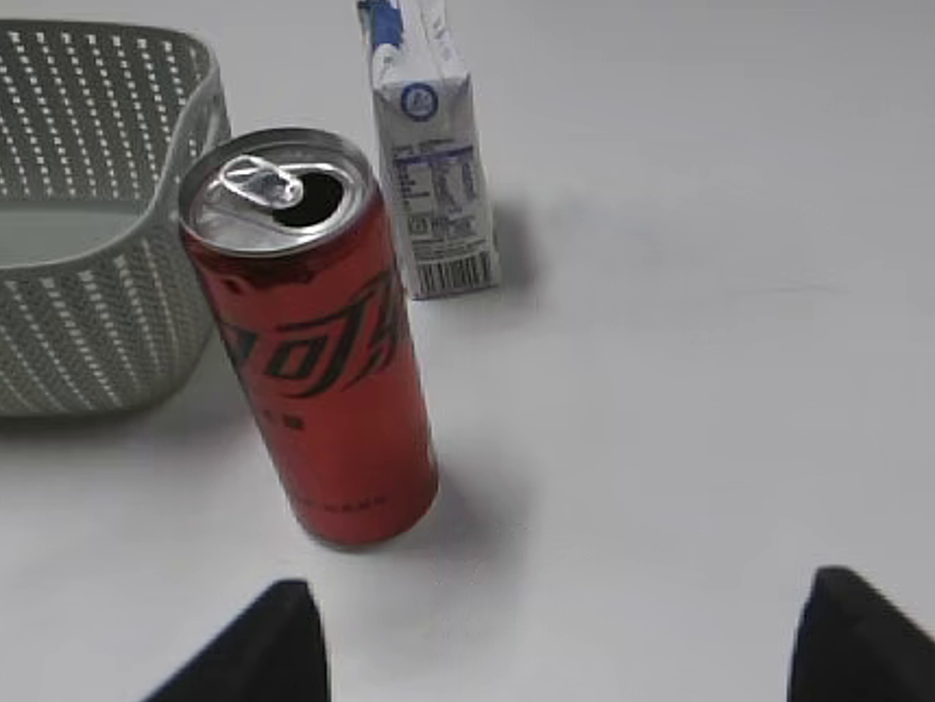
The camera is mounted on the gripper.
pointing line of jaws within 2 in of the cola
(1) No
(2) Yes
(1)
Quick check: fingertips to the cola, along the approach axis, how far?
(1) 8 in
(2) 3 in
(1)
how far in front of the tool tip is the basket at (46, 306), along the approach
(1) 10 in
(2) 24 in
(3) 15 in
(1)
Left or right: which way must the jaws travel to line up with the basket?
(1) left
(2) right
(1)
